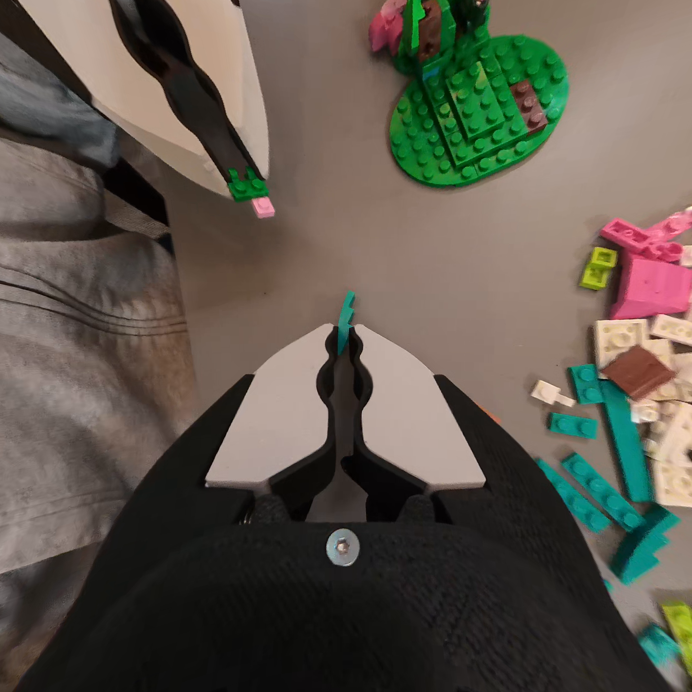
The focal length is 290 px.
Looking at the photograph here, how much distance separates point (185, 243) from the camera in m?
0.188

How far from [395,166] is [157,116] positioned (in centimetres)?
10.7

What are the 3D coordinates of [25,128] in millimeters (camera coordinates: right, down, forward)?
(-240, -163, 217)

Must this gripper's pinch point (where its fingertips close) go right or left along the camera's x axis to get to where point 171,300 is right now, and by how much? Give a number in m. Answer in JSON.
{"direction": "left", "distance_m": 0.147}

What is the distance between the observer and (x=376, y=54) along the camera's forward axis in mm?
158

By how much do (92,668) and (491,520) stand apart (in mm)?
65

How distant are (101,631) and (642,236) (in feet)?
0.628

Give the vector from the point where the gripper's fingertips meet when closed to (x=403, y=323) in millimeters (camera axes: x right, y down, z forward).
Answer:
(30, -3, 3)

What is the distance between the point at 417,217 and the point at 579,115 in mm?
80

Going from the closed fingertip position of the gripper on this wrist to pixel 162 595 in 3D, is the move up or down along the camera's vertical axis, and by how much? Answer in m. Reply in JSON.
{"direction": "down", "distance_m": 0.046}

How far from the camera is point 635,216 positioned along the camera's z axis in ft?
0.403

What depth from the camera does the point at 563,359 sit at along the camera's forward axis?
5.01 inches

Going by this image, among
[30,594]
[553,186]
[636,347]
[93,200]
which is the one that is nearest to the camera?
[636,347]

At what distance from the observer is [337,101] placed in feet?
0.536

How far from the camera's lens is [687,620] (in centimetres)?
10.7

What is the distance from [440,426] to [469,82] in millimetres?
158

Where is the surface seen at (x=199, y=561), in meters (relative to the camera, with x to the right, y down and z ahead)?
(-0.024, 0.036, 0.048)

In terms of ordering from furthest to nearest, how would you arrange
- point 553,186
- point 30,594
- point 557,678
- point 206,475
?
1. point 30,594
2. point 553,186
3. point 206,475
4. point 557,678

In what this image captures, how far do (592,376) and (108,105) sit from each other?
0.218 meters

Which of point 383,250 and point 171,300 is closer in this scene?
point 383,250

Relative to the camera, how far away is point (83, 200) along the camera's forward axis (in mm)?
213

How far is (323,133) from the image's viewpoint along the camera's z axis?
0.540 feet

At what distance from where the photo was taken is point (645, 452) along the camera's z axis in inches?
4.51

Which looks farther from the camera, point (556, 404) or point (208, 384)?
point (208, 384)

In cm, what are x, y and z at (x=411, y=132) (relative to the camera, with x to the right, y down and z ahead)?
(3.3, -10.7, 14.6)

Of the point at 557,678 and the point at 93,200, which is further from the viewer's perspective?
the point at 93,200

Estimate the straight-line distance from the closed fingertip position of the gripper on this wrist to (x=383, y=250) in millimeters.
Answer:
47
